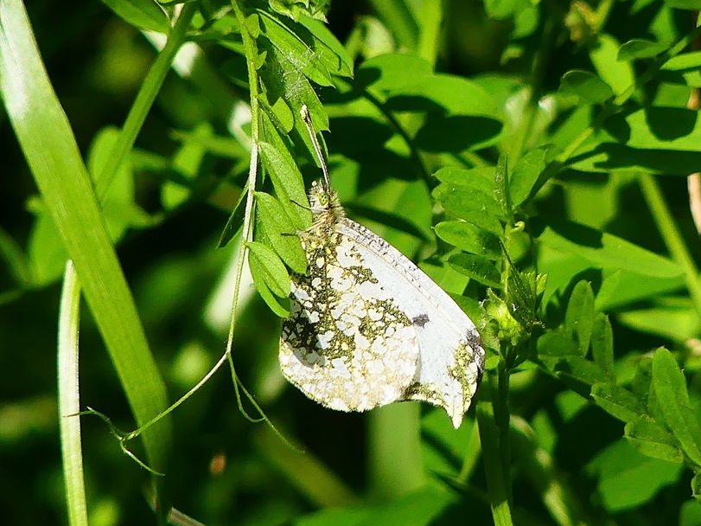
camera depth of the green leaf located at (x=646, y=160) (m) = 0.16
camera depth of the spot at pixel (x=255, y=26) (m) = 0.13
camera depth of the butterfly antenna located at (x=316, y=146) (m) = 0.14
camera depth of the butterfly wing located at (x=430, y=325) (m) = 0.15
camera depth of the spot at pixel (x=592, y=150) (m) = 0.16
